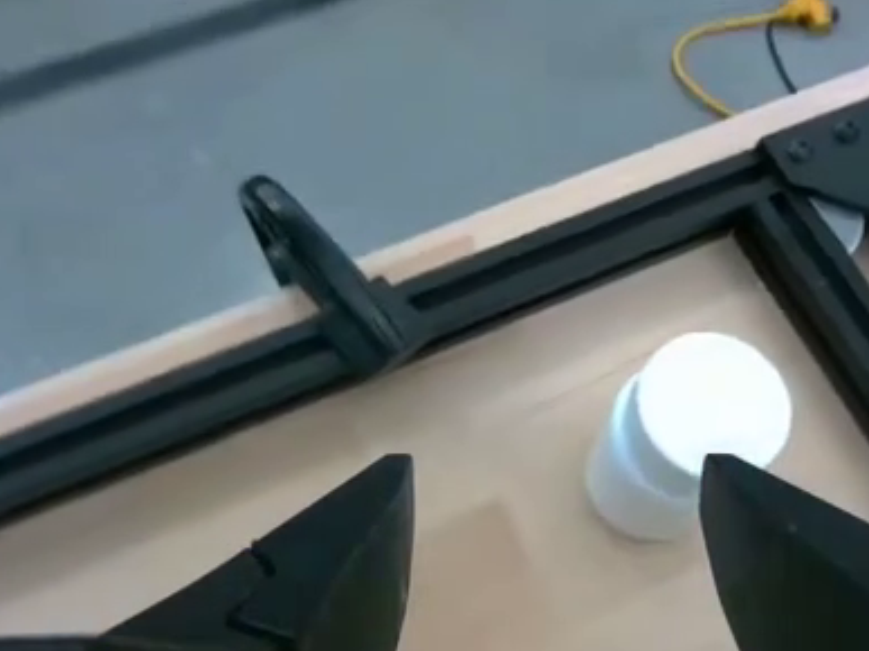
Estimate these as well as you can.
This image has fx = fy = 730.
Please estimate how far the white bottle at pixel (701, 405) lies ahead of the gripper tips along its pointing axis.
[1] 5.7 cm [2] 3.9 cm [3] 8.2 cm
[1]
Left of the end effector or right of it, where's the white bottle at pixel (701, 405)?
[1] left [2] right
[2]
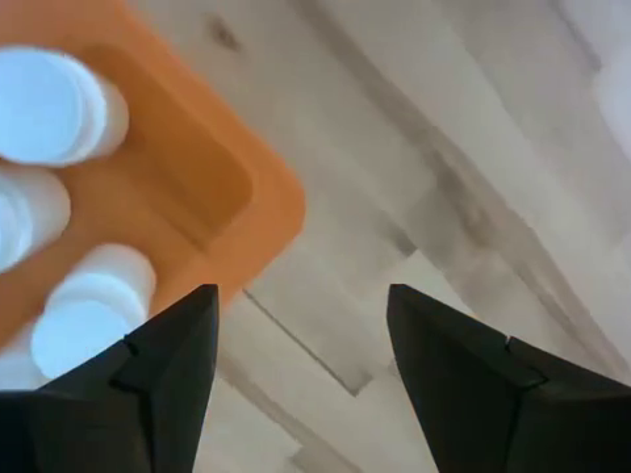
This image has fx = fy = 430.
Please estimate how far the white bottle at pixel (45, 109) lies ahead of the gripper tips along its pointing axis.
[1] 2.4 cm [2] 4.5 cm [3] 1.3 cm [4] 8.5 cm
[2]
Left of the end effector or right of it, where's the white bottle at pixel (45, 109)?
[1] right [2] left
[2]
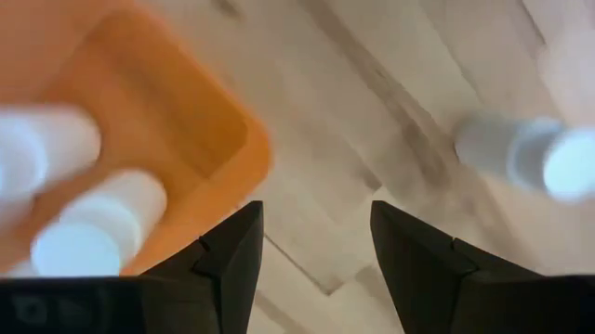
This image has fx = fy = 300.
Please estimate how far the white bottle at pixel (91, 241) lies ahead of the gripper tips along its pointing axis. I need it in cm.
1.3 cm.
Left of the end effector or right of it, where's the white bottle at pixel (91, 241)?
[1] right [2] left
[2]
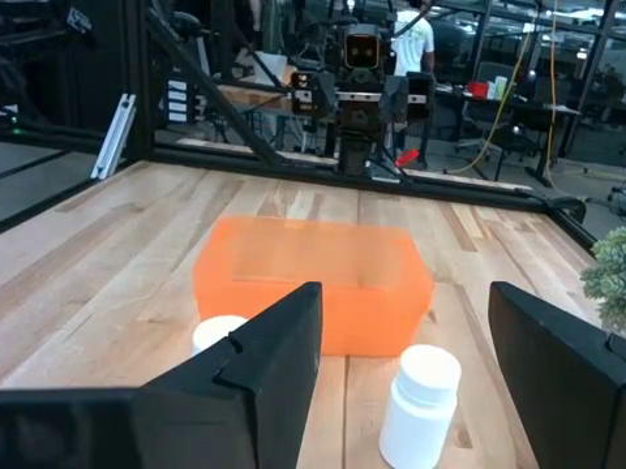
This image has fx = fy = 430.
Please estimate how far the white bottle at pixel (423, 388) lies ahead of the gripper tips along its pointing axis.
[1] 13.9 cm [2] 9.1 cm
[2]
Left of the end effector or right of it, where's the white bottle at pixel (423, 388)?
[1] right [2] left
[1]
